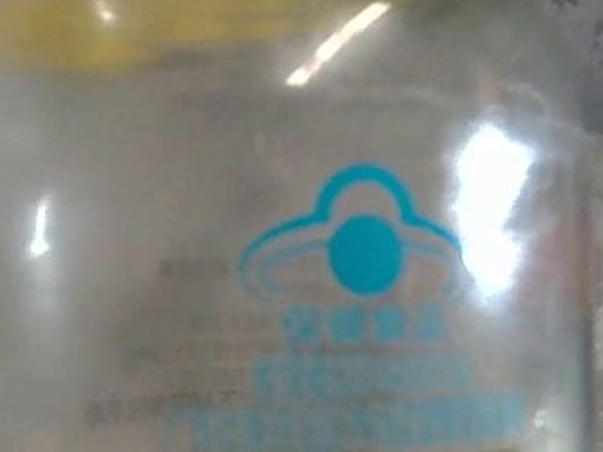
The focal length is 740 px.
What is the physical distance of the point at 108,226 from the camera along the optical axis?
0.049 m

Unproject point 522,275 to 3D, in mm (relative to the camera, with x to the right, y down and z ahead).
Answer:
(16, 4, 57)

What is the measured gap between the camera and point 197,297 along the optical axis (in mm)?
49

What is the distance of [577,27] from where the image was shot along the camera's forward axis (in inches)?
24.45

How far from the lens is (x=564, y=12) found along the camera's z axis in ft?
2.030

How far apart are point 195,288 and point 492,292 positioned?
22mm

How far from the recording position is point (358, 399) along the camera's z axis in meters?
0.049

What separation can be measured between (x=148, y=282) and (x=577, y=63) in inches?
25.40

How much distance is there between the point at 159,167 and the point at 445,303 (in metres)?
0.022

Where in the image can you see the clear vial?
(237, 350)

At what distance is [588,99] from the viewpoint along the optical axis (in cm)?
64.7

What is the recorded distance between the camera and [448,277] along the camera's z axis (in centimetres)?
5.4

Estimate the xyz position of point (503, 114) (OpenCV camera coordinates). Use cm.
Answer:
(1.5, -0.8, 5.9)

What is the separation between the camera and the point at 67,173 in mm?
49
